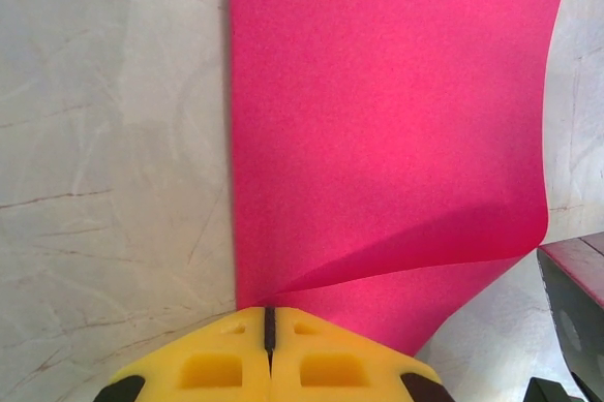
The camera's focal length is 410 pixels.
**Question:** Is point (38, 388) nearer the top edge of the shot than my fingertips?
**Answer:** no

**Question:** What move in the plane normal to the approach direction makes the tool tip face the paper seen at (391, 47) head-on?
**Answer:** right by 2.5cm, up by 6.0cm

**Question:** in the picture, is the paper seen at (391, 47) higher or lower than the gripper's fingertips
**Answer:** higher

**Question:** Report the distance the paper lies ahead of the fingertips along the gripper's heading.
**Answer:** 2.0cm

